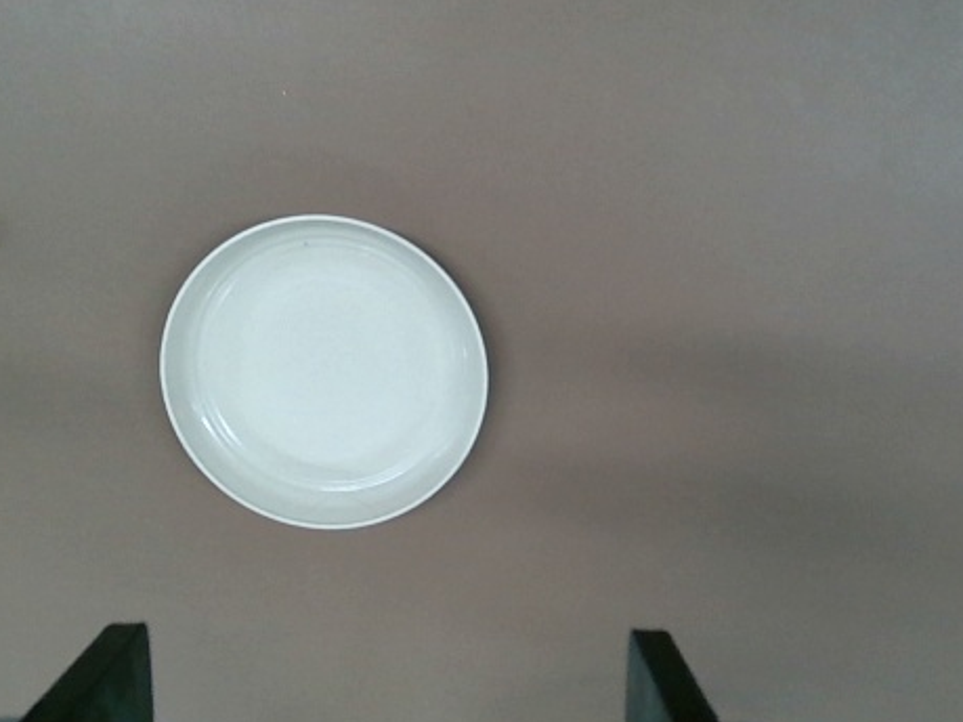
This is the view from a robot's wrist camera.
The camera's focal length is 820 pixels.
Operator: How far in front of the end effector tip, along its axis, is the beige plate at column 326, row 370?
Robot: 35 centimetres
Operator: what sideways move puts the gripper in line with the beige plate?
Robot: left by 6 centimetres
